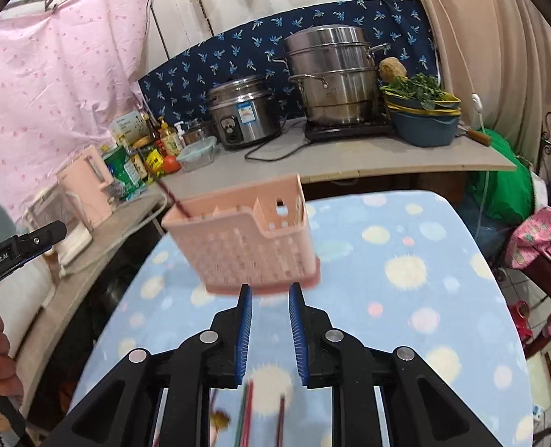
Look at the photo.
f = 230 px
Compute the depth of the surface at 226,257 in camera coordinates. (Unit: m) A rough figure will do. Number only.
0.30
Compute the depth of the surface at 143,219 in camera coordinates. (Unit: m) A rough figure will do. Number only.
0.63
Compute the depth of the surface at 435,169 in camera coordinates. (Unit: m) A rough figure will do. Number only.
0.46
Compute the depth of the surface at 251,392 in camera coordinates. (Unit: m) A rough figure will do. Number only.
0.22
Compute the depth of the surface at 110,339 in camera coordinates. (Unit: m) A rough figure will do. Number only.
0.32
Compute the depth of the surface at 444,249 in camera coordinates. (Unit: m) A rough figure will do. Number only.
0.30
